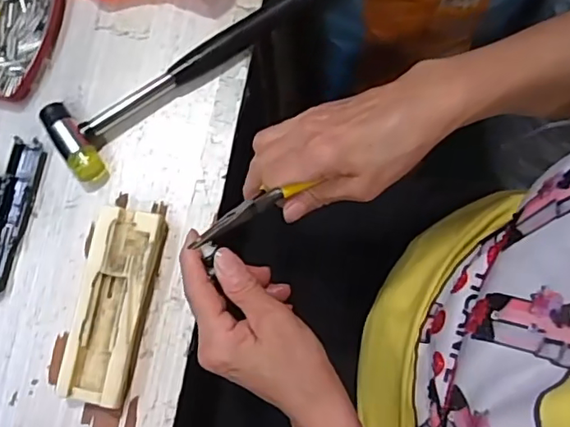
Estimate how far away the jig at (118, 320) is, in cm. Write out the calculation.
Edge pixels: (135, 209), (87, 404)
Actual span: about 14.3 cm
Apparent span = sqrt((135 - 87)^2 + (404 - 209)^2) = 201 px
Focal length: about 550 px
Distance from the camera = focal length * actual span / apparent span = 550 * 14.3 / 201 = 39.1 cm
